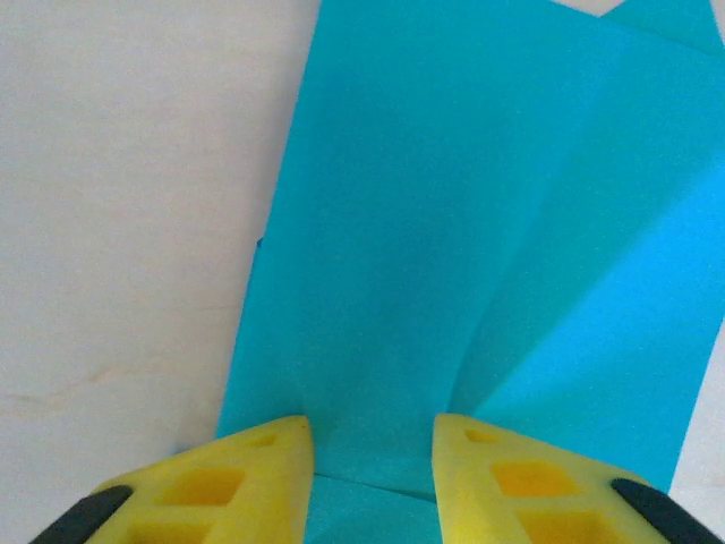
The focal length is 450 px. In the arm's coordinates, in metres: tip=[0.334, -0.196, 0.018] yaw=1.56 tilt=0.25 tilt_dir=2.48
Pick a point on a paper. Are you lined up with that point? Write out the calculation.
Paper: pixel (492, 248)
Going straight down, the gripper lands at: (370, 437)
Error right in the image ≈ 0.025 m
Error up in the image ≈ 0.039 m
Image right, in the arm's axes = (cos(yaw), sin(yaw)) = (cos(1.56), sin(1.56)) = (0.011, 1.000)
Image up, in the arm's axes = (-sin(yaw), cos(yaw)) = (-1.000, 0.011)
Move = error right × image right + error up × image up = 0.025 × (0.011, 1.000) + 0.039 × (-1.000, 0.011) = (-0.039, 0.025) m
New position = tip + move = (0.334, -0.196) + (-0.039, 0.025) = (0.295, -0.171) m
Distance to move = √((-0.039)² + 0.025²) = 0.046 m
Lined up (within 0.02 m)? 0.046 ≥ 0.02, so no
